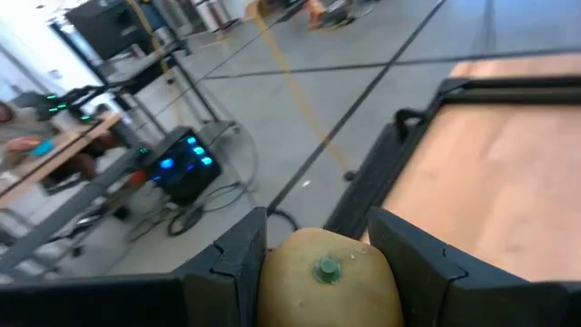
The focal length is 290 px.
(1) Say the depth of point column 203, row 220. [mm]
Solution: 2213 mm
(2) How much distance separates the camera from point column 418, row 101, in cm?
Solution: 218.2 cm
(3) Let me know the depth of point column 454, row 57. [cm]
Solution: 238.5 cm
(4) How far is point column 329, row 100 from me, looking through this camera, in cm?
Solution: 279.3 cm
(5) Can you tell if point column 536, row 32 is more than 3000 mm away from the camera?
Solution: no
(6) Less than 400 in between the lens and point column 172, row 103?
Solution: yes
